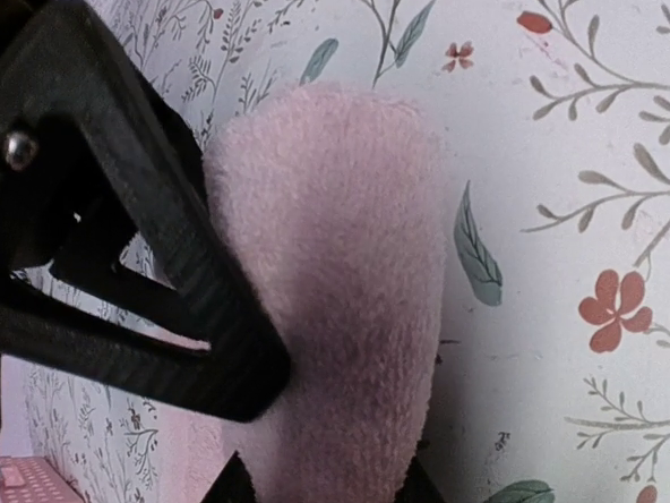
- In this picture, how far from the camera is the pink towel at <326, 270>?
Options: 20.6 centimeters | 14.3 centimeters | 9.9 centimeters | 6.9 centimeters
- 6.9 centimeters
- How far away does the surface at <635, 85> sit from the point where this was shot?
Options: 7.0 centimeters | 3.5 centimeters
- 7.0 centimeters
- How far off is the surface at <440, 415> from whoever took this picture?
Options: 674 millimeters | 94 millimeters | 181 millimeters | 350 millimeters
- 94 millimeters
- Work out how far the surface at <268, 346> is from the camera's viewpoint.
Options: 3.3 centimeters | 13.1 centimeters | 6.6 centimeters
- 6.6 centimeters
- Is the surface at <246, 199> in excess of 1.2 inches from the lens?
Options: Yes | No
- Yes
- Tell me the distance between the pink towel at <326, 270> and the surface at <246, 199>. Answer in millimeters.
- 20 millimeters.
